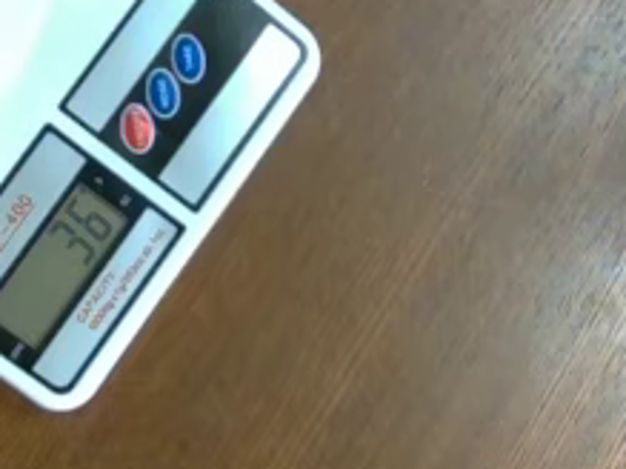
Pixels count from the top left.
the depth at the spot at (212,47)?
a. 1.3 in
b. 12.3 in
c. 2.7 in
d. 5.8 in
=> b.
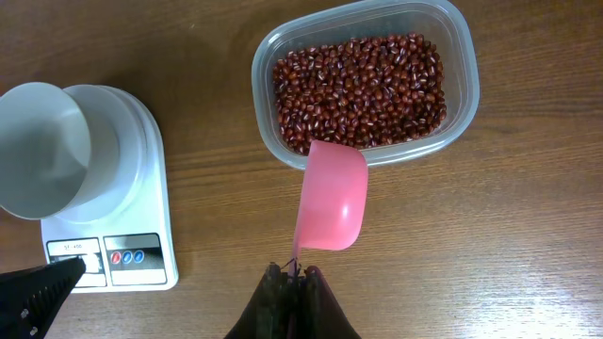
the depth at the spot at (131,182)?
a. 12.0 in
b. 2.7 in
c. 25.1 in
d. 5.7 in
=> a.
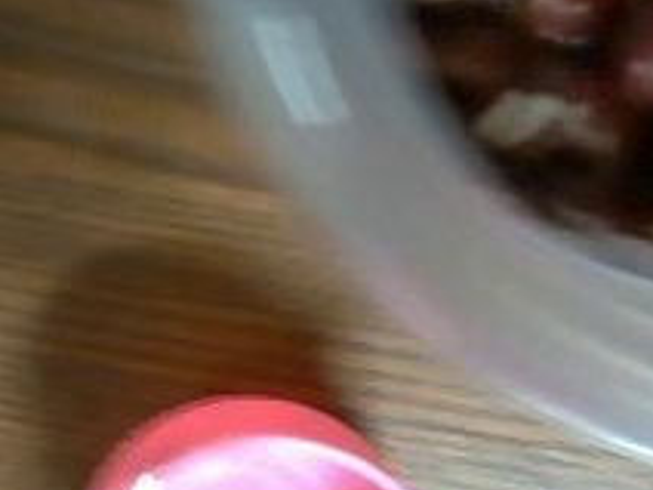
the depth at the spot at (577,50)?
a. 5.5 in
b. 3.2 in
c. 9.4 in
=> b.
